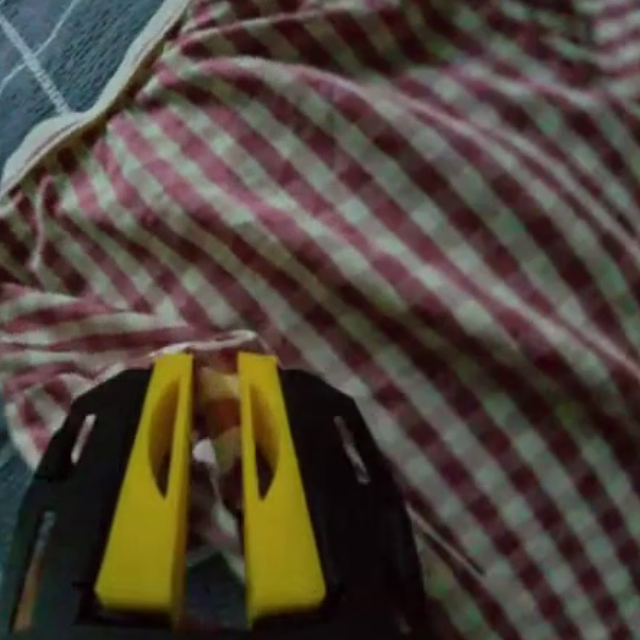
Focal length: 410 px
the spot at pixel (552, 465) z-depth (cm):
18
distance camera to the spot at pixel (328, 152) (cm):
21
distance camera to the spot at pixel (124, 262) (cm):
23
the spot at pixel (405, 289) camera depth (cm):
19
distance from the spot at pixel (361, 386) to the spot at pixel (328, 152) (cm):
12
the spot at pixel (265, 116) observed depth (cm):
21
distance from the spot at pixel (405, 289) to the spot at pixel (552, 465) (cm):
11
